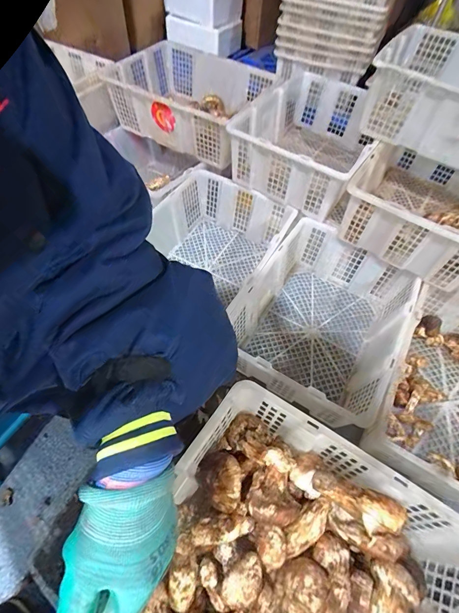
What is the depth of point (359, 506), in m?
0.369
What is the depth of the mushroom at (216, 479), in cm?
41.1
